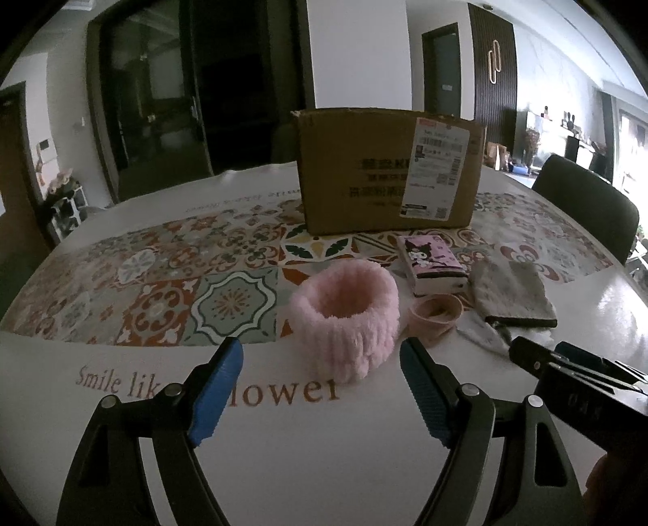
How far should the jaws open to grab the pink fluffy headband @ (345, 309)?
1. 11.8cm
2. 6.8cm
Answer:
2
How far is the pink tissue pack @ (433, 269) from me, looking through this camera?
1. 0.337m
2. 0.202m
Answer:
2
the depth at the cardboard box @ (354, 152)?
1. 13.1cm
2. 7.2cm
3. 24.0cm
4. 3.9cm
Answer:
3
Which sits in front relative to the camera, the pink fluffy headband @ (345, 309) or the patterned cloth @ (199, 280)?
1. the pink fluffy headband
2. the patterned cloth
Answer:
1
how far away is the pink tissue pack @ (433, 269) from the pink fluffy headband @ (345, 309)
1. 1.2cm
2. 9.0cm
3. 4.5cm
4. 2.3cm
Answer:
2
